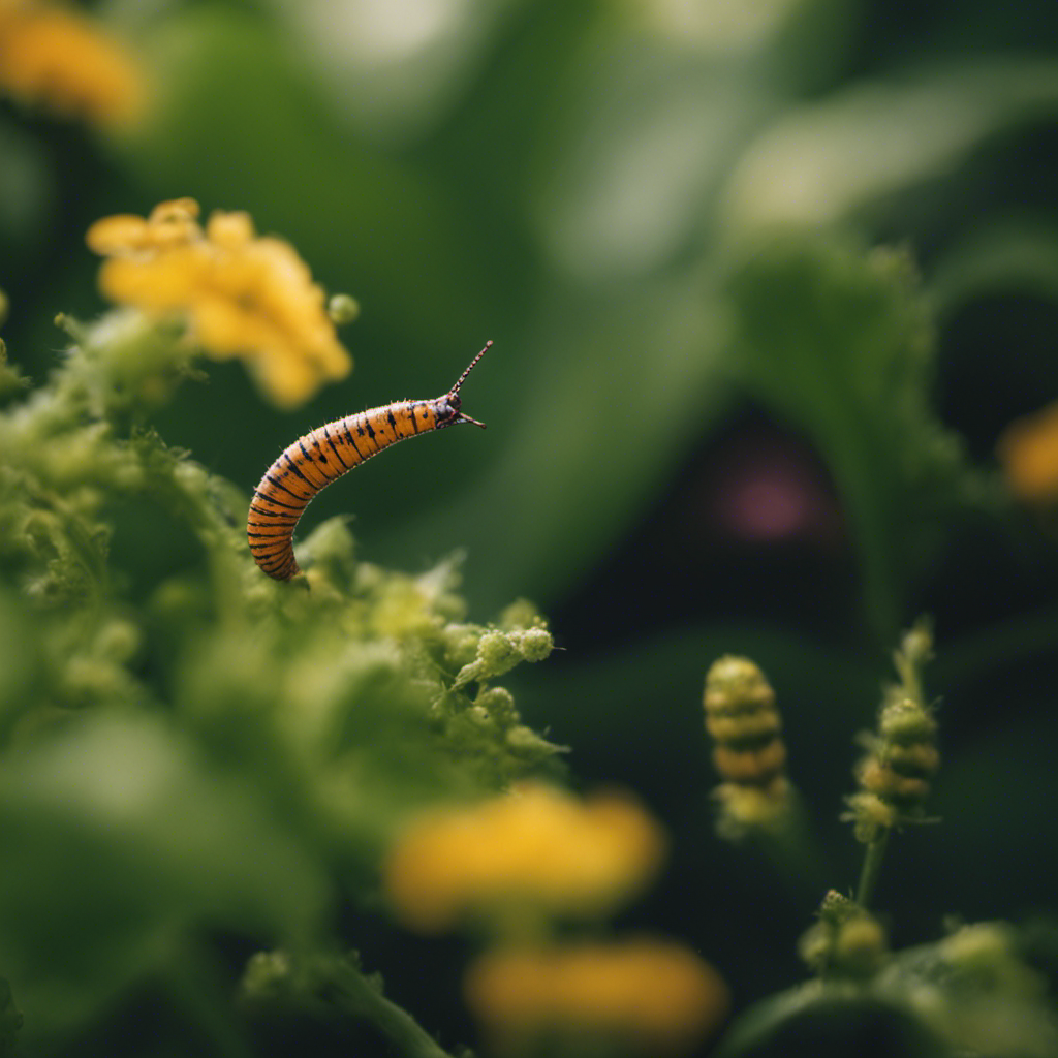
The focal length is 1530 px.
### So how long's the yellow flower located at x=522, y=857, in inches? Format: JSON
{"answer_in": 1.1}

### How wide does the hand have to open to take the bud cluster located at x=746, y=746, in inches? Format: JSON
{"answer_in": 0.3}

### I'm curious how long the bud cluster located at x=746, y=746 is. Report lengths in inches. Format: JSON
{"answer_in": 0.8}

